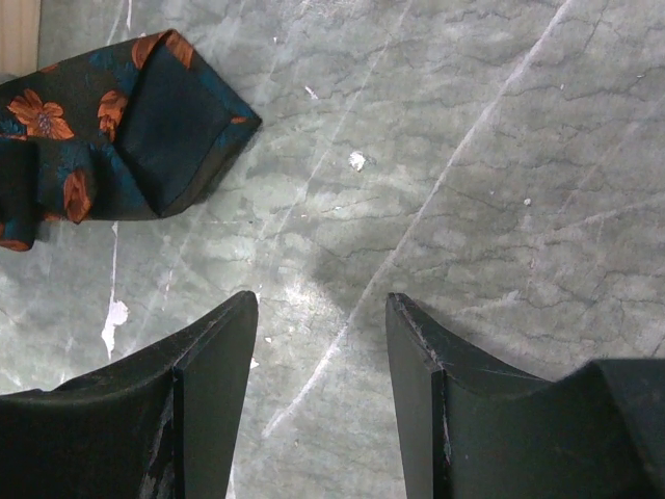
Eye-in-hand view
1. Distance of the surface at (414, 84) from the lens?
14.1 centimeters
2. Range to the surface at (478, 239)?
13.9 centimeters
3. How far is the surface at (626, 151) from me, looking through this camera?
11.8 centimeters
